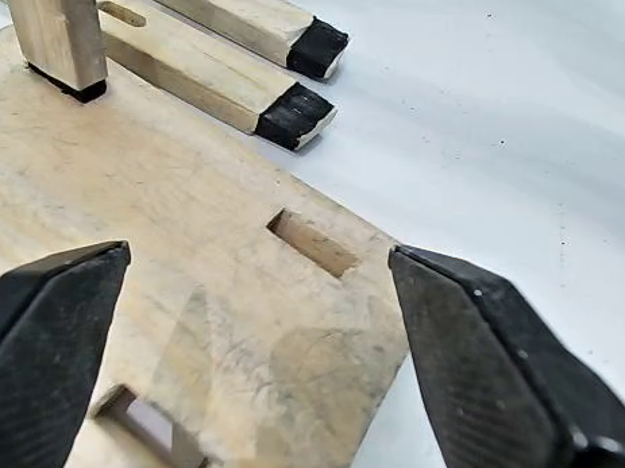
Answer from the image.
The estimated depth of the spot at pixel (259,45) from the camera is 23.8 centimeters.
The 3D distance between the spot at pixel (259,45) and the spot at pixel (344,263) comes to 15.3 centimeters.
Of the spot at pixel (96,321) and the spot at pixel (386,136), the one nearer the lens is the spot at pixel (96,321).
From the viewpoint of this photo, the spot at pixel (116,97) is 17.5 centimeters away.
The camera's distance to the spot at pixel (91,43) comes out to 15.8 centimeters.
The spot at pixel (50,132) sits 15.6 centimeters from the camera.
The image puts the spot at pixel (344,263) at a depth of 15.6 centimeters.
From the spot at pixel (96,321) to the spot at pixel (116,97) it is 13.0 centimeters.
